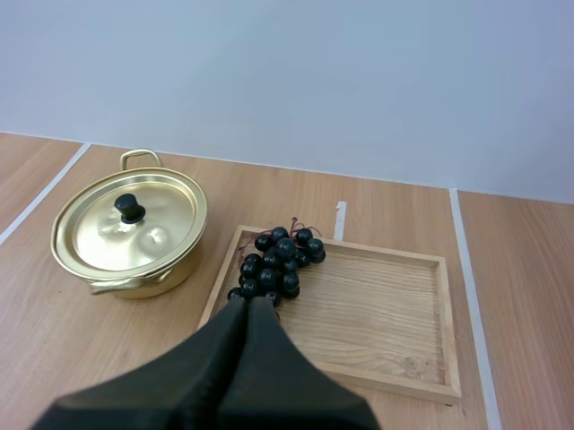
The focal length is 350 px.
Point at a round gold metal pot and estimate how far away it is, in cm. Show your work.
Location: (128, 233)
Opposite edges: (86, 281), (189, 178)
Apparent size = sqrt((189 - 86)**2 + (281 - 178)**2) = 146 px
Physical size ~ 16.4 cm
Depth = focal length * physical size / apparent size = 350 * 16.4 / 146 = 39.3 cm
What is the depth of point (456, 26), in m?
0.36
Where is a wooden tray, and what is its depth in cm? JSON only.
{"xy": [369, 318], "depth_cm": 38.4}
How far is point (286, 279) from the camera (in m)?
0.37
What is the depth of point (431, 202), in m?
0.51
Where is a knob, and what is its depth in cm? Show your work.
Location: (132, 212)
Opposite edges: (119, 197), (138, 220)
Apparent size = sqrt((138 - 119)**2 + (220 - 197)**2) = 30 px
Physical size ~ 3.2 cm
Depth = focal length * physical size / apparent size = 350 * 3.2 / 30 = 37.3 cm
